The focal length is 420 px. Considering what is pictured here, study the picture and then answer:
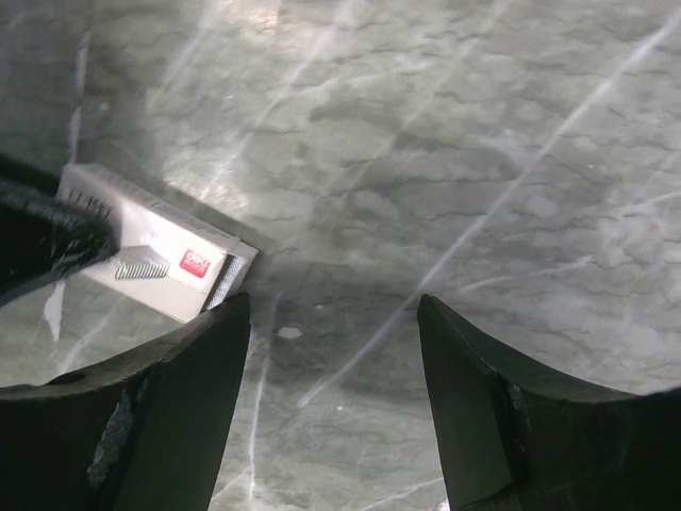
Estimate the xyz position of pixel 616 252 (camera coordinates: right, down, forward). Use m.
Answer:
(0.092, 0.000, 0.143)

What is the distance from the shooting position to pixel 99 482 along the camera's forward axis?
0.066 meters

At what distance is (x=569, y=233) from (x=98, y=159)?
15.9 centimetres

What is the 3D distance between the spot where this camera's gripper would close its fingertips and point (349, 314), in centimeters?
0.8

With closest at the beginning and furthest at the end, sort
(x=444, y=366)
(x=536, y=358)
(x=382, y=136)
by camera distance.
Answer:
(x=444, y=366)
(x=382, y=136)
(x=536, y=358)

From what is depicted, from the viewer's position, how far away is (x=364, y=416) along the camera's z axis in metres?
0.167

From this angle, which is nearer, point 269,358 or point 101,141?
point 101,141

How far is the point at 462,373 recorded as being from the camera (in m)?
0.094

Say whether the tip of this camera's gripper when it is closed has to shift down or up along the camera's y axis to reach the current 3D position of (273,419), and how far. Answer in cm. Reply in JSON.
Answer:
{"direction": "down", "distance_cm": 4.9}

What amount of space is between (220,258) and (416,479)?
126mm

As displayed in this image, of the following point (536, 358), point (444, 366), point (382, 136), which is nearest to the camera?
point (444, 366)

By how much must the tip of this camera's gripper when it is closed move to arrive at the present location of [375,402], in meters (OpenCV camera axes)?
(0.016, 0.040, 0.015)

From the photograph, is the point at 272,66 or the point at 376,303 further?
the point at 376,303

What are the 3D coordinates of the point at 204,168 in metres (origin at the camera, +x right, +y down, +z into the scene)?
(-0.047, -0.028, 0.137)

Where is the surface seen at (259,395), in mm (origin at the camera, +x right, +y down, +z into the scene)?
(-35, 56, 164)

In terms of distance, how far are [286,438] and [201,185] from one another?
0.347ft

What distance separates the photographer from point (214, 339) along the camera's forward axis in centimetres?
11.2

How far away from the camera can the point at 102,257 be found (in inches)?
4.84

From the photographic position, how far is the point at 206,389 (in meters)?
0.107

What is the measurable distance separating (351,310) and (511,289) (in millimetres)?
57

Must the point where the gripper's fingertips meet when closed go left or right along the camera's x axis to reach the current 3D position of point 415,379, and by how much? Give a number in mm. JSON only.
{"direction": "right", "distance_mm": 31}

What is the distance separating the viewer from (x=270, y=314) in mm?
153

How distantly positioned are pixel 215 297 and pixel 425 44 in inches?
3.99

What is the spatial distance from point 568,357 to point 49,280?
173 mm

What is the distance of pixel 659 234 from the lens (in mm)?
141

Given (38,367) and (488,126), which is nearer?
(488,126)

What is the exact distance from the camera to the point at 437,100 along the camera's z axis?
0.129 meters
